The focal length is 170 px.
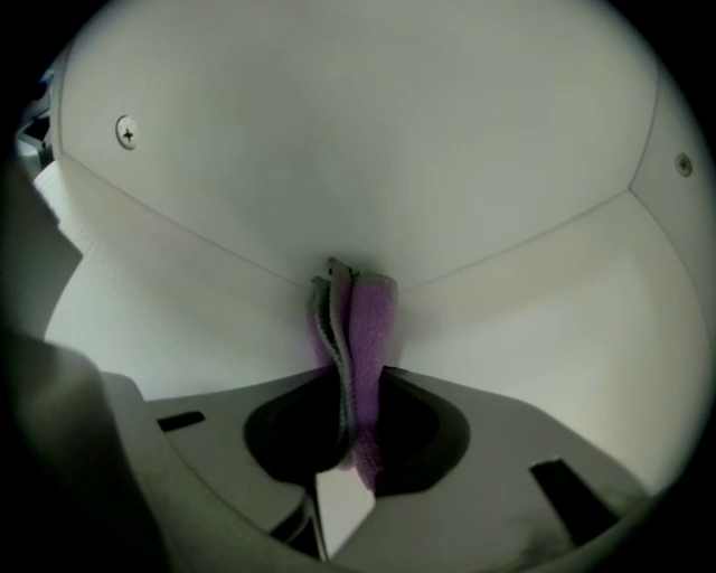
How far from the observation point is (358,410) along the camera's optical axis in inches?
3.28

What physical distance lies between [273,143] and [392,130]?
0.044 metres

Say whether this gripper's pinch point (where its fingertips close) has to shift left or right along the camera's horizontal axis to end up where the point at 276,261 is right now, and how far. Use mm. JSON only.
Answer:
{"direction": "left", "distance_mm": 46}

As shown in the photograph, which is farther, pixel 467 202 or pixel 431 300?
pixel 431 300

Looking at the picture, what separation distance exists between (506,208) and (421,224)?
0.057m

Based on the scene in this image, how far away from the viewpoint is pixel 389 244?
102mm

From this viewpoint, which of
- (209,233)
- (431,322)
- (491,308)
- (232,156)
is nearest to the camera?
(232,156)

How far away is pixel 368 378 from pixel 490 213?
0.121m

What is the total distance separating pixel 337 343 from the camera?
9.1cm

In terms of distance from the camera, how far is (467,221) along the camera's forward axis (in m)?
0.088

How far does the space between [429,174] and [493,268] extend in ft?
0.301

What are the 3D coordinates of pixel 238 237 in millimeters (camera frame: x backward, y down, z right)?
(-82, -26, -68)

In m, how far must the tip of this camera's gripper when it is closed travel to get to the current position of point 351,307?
0.040

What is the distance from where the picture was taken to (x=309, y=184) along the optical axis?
6.5cm

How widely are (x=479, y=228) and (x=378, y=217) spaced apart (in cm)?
6.8

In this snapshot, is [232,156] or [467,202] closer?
[232,156]

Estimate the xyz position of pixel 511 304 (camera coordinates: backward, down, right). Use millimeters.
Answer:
(-93, 15, 107)

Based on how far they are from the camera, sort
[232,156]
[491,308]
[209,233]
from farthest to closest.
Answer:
[491,308] → [209,233] → [232,156]

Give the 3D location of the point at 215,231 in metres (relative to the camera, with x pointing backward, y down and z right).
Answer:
(-0.076, -0.030, -0.081)

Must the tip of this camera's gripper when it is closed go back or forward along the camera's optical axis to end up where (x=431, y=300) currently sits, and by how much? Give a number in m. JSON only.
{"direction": "forward", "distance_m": 0.023}

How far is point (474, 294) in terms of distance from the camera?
0.111m

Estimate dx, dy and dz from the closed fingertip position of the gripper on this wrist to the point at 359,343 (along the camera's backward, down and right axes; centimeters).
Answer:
(1.7, -2.0, 0.7)

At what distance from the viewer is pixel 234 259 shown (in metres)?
0.090

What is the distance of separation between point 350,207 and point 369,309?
0.055 metres

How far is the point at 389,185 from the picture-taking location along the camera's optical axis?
6.9 centimetres

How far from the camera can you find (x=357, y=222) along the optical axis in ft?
0.280

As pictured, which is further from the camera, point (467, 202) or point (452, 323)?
point (452, 323)
